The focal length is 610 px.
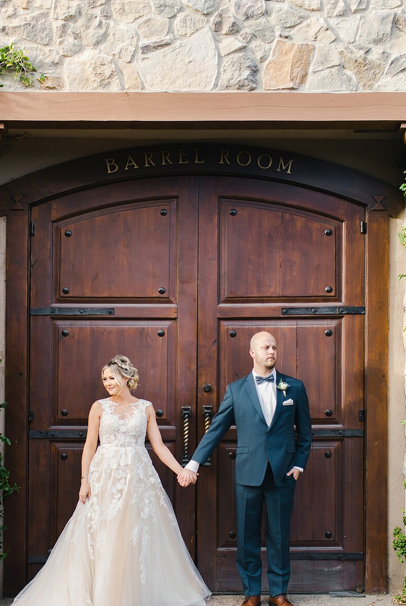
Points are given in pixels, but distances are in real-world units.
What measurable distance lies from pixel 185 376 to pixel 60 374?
0.93 m

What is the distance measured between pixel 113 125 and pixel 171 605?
3.17 metres

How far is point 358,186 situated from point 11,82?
2.54 meters

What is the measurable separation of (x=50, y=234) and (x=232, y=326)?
1.51 metres

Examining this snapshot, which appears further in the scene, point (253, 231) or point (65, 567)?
point (253, 231)

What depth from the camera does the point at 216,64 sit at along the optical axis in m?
4.02

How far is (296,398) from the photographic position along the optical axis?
13.5ft

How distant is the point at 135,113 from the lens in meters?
3.99

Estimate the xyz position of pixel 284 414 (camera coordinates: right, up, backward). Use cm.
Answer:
(54, -74, -403)

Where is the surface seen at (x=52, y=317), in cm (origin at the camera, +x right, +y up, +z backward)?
(-111, -11, -451)

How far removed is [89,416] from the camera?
4.16m

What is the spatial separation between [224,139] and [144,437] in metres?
2.23

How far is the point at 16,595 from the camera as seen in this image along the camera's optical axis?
4.32m

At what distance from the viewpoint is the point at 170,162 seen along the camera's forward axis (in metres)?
4.58

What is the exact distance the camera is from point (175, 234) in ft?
15.0

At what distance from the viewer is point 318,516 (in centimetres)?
447

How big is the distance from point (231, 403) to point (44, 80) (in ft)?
7.96

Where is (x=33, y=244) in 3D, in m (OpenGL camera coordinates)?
(-1.25, 0.43, -4.53)

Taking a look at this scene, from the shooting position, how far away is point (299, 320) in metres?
4.57

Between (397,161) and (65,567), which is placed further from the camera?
(397,161)
